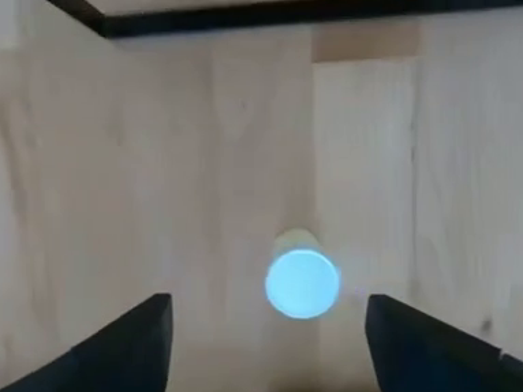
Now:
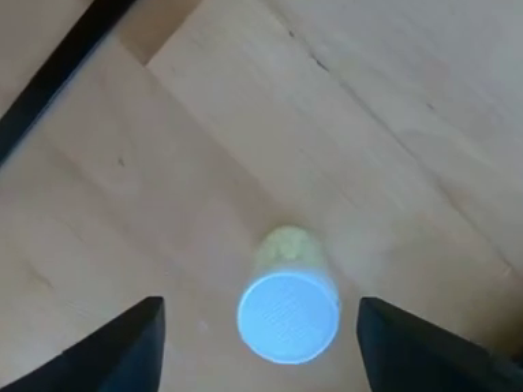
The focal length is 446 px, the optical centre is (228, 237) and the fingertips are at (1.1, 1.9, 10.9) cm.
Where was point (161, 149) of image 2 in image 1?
[276, 122]
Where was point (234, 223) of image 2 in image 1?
[278, 206]
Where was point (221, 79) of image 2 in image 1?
[350, 115]
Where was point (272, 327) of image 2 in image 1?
[290, 284]
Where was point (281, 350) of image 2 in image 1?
[286, 301]
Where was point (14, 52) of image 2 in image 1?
out of view
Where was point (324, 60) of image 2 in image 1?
[416, 156]
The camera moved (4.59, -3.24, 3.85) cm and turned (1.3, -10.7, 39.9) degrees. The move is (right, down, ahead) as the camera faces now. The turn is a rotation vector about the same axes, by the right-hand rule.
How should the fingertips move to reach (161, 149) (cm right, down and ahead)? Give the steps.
In image 1: (276, 122)
Lens distortion: small
Without the rotation = (276, 122) rotated by (-1.3, 10.7, -39.9) degrees = (271, 98)
Disparity in x = 271 - 161 = 110 px
Pixels from centre = 271 - 228 = 43 px
Depth = (focal length * move right - pixels from centre * move ahead) / disparity = (446 * 4.59 - 43 * 3.85) / 110 = (2047.14 - 165.55) / 110 = 1881.59 / 110 = 17.1 cm
Right of the camera = (x - centre x) * depth / focal length = (161 - 228) * 17.1 / 446 = -2.6 cm
Down from the camera = (y - centre y) * depth / focal length = (149 - 237) * 17.1 / 446 = -3.4 cm
From the fingertips = (right, down, depth) - fingertips = (-2.6, -3.4, 17.1) - (1.1, 1.9, 10.9) = (-3.7, -5.3, 6.2) cm
Between the fingers? no
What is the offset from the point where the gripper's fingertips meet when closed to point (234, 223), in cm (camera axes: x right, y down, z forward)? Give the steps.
In image 1: (278, 206)
Lens distortion: small
Without the rotation = (278, 206) rotated by (-1.3, 10.7, -39.9) degrees = (328, 160)
Disparity in x = 328 - 234 = 94 px
Pixels from centre = 328 - 228 = 100 px
Depth = (focal length * move right - pixels from centre * move ahead) / disparity = (446 * 4.59 - 100 * 3.85) / 94 = (2047.14 - 385) / 94 = 1662.14 / 94 = 17.7 cm
Right of the camera = (x - centre x) * depth / focal length = (234 - 228) * 17.7 / 446 = 0.2 cm
Down from the camera = (y - centre y) * depth / focal length = (223 - 237) * 17.7 / 446 = -0.6 cm
From the fingertips = (right, down, depth) - fingertips = (0.2, -0.6, 17.7) - (1.1, 1.9, 10.9) = (-0.9, -2.5, 6.8) cm
Between the fingers? no
